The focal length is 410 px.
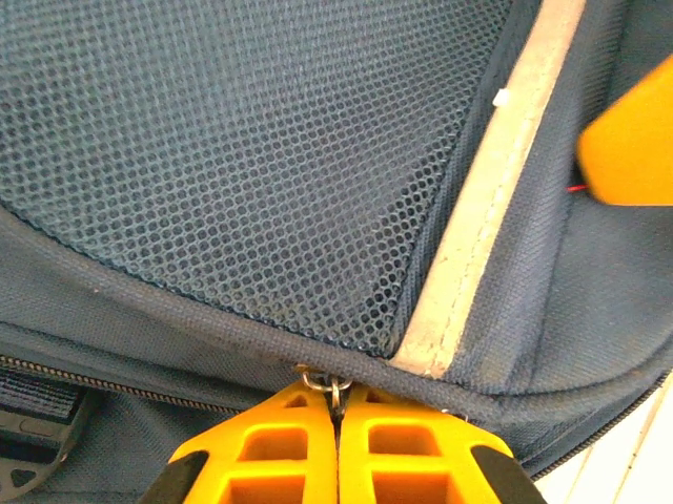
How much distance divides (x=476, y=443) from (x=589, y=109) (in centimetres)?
8.2

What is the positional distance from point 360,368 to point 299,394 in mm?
17

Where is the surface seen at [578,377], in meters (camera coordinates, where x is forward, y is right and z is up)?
(0.082, 0.050, -0.026)

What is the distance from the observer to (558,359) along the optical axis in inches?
3.27

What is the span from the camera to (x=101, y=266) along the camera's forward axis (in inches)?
2.89

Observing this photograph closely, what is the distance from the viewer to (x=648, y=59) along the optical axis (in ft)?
0.326

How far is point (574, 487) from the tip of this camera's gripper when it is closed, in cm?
20.3

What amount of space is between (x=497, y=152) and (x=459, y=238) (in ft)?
0.072

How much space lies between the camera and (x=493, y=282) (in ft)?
0.264

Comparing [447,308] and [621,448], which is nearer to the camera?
[447,308]

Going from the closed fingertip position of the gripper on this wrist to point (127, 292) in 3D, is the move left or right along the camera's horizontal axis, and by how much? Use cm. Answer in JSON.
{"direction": "left", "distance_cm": 3.7}

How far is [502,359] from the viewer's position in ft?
0.253

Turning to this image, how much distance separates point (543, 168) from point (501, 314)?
3.4cm

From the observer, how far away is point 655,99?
72 mm

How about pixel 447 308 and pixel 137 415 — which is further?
pixel 137 415

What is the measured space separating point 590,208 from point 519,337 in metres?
0.044

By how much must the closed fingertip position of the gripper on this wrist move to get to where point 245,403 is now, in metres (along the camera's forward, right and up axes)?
(0.008, -0.022, -0.004)

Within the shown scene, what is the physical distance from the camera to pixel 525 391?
0.078 m

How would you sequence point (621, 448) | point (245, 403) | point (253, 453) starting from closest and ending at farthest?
point (253, 453) < point (245, 403) < point (621, 448)

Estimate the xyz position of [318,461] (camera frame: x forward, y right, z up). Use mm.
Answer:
(60, -2, -31)

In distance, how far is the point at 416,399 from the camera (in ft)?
0.240

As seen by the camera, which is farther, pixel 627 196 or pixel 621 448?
pixel 621 448

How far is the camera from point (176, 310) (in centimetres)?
7.2

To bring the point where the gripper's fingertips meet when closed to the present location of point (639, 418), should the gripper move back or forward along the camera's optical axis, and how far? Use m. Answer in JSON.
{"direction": "forward", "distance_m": 0.142}

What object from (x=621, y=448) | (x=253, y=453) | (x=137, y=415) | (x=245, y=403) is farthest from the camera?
(x=621, y=448)

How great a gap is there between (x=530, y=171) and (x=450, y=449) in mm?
59

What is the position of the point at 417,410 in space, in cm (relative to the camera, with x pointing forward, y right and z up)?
(7.4, 1.6, -2.9)
